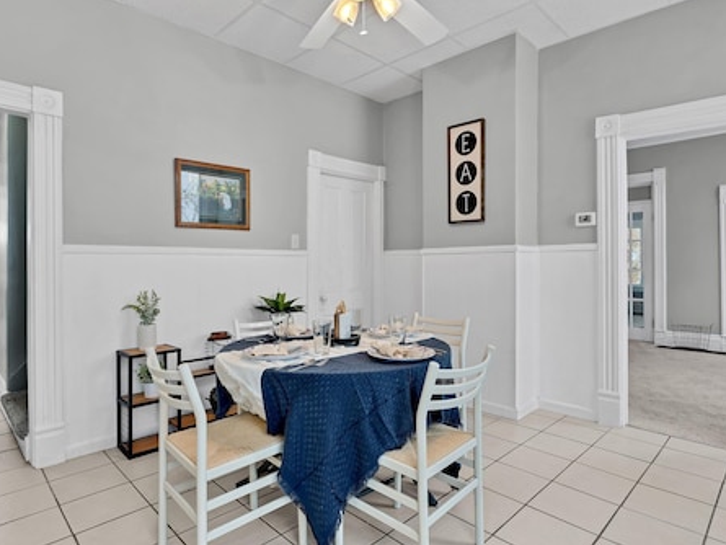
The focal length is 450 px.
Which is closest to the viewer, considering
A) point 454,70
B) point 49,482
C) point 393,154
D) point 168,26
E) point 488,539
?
point 488,539

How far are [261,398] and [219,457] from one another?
27 centimetres

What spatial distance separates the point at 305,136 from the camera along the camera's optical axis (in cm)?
410

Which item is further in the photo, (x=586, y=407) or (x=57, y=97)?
(x=586, y=407)

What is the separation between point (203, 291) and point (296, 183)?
1.28m

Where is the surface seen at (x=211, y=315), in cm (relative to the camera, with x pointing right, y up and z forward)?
(-117, -33, 347)

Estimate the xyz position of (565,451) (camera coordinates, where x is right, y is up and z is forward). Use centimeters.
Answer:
(132, -117, 300)

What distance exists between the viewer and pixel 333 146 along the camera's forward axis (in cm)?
434

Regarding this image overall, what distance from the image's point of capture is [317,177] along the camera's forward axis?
4.17m

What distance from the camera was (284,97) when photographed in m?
3.92

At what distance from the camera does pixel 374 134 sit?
475 centimetres

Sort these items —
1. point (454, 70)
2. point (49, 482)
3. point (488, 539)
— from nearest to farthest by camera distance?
point (488, 539), point (49, 482), point (454, 70)

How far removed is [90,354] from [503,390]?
2.99 m

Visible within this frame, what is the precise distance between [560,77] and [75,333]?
13.2 feet

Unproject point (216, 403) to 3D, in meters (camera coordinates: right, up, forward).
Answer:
(-0.79, -0.70, 2.42)

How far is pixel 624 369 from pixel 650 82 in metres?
2.08

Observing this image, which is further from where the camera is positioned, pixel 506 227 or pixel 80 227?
pixel 506 227

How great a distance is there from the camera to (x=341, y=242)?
4.56 meters

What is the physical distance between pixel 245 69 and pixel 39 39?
1.40 metres

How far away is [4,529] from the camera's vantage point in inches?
83.0

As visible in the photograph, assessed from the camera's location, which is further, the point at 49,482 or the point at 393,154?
the point at 393,154

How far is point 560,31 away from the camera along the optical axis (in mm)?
3458

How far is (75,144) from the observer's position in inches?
111
